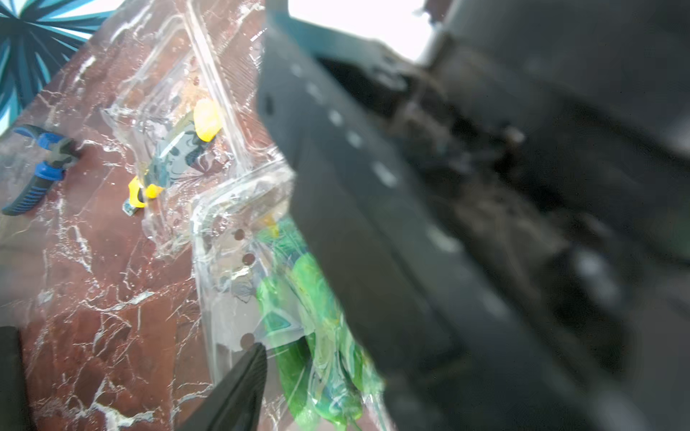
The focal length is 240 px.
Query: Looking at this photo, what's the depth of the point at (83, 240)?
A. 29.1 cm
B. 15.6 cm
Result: A
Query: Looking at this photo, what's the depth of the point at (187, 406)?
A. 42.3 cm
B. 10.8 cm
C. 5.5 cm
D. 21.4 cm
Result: D
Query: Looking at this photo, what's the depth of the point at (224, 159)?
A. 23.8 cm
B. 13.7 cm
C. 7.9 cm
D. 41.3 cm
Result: A
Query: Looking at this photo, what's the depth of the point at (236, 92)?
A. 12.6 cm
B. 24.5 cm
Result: B
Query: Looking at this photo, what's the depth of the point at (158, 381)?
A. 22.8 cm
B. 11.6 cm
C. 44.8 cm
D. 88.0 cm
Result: A
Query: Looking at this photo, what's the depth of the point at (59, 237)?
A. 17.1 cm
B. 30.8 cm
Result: B
